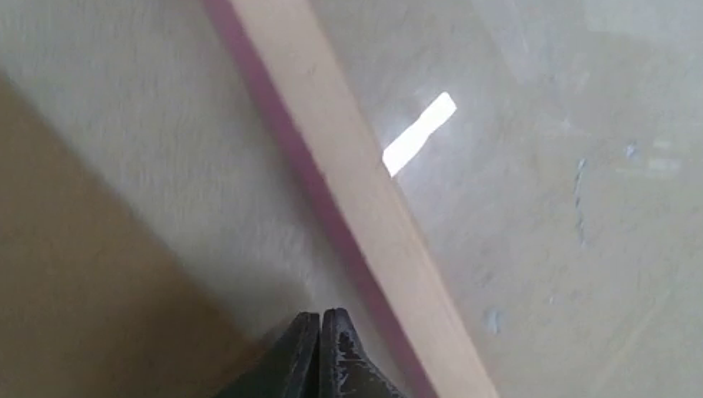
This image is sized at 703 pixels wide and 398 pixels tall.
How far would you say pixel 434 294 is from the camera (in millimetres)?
153

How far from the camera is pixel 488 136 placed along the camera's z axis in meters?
0.172

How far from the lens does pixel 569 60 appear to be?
181mm

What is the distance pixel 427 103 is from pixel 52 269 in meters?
0.097

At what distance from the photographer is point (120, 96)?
0.129 m

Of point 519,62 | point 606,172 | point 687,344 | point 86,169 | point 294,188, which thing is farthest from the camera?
point 687,344

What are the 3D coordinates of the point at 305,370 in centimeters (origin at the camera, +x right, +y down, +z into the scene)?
(-0.8, 2.9, 10.3)

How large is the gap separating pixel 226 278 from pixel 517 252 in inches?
3.45

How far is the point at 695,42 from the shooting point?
0.203 metres

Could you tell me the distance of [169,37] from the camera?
0.132 meters

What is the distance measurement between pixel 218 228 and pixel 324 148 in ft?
0.103

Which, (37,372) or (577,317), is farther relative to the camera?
(577,317)

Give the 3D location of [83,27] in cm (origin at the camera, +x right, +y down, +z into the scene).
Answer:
(-5.4, -3.4, 12.4)

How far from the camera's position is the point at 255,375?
99 millimetres

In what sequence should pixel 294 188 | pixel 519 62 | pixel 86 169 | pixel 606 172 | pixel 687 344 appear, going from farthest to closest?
pixel 687 344 > pixel 606 172 > pixel 519 62 > pixel 294 188 > pixel 86 169

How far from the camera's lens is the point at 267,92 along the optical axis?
0.439 feet

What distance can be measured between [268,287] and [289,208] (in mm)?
20

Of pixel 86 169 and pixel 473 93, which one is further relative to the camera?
pixel 473 93

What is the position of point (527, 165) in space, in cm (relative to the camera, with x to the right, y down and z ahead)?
(5.1, -1.0, 18.0)

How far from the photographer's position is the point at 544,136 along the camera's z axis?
18.1cm

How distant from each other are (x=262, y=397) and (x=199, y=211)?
6.1 cm

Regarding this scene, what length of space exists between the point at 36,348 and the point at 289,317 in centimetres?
5.6

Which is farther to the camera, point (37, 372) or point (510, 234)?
point (510, 234)
